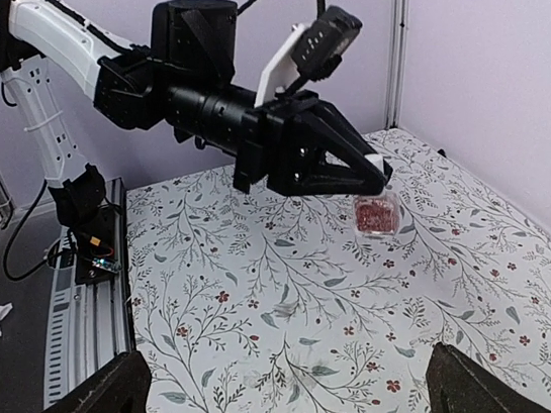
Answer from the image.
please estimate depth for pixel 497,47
52.8 centimetres

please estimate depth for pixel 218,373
37.4 centimetres

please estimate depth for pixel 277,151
24.9 centimetres

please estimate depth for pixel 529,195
55.6 centimetres

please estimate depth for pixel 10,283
48.2 centimetres

